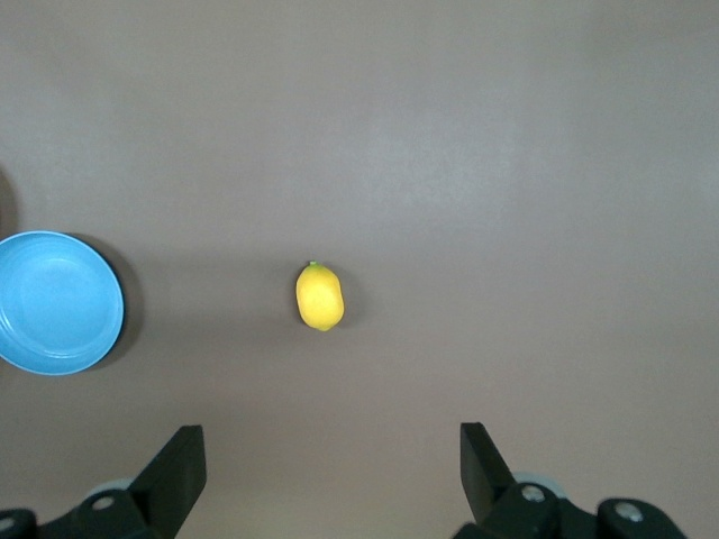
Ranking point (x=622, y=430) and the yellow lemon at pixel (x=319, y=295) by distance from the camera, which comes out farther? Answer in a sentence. In terms of distance to the camera, between point (x=622, y=430) and the yellow lemon at pixel (x=319, y=295) the larger belongs to point (x=622, y=430).
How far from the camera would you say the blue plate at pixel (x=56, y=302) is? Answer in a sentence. Measured from the camera, the blue plate at pixel (x=56, y=302) is 58.6 centimetres away.
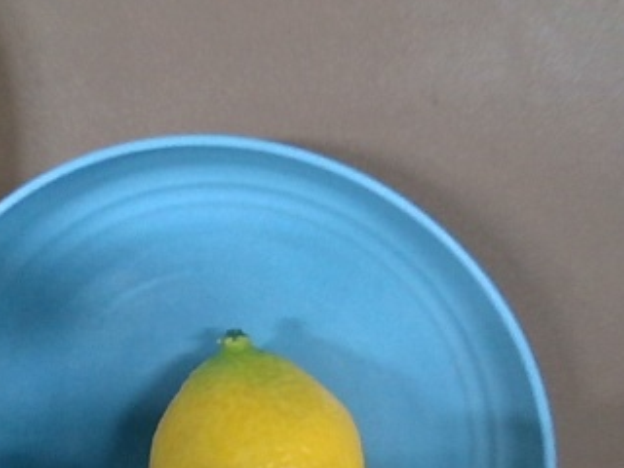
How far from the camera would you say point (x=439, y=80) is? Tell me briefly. Measured from the camera, point (x=439, y=80) is 22.1 centimetres away.
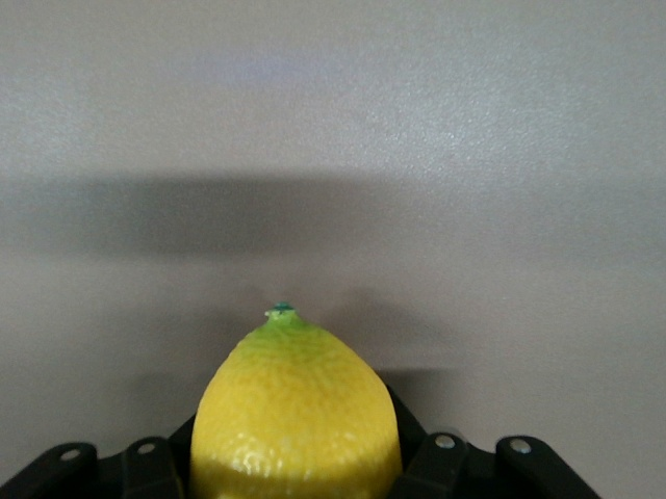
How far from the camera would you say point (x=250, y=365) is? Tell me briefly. Measured from the camera, point (x=250, y=365) is 10.9 centimetres away.
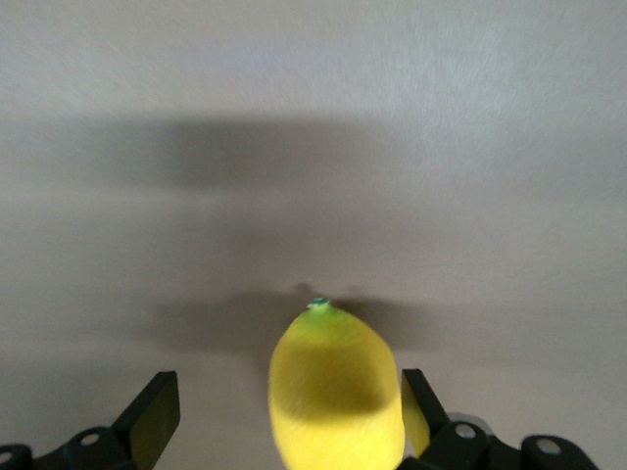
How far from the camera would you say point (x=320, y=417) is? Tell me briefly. Measured from the camera, point (x=320, y=417) is 14.0 centimetres away.
